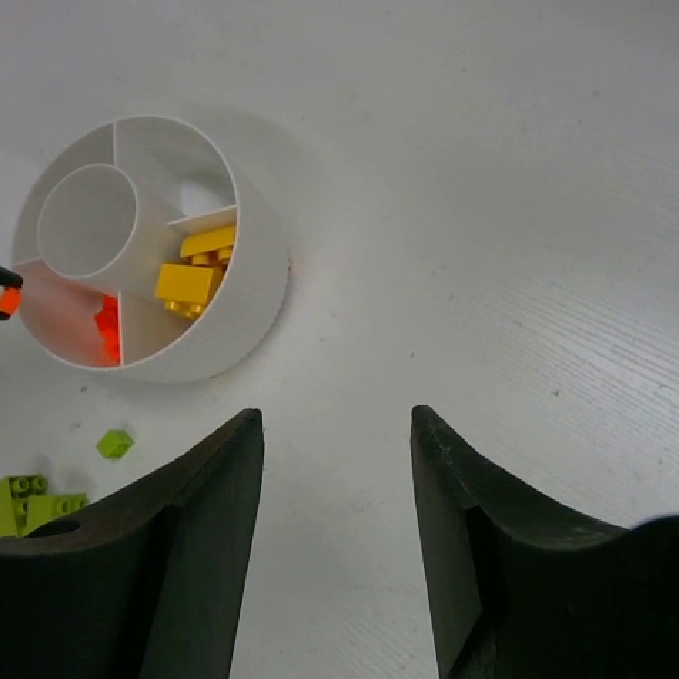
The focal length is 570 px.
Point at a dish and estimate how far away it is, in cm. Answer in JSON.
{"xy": [247, 314], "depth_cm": 31.0}
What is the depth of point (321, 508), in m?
0.339
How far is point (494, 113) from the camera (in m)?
0.356
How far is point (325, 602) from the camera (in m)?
0.328
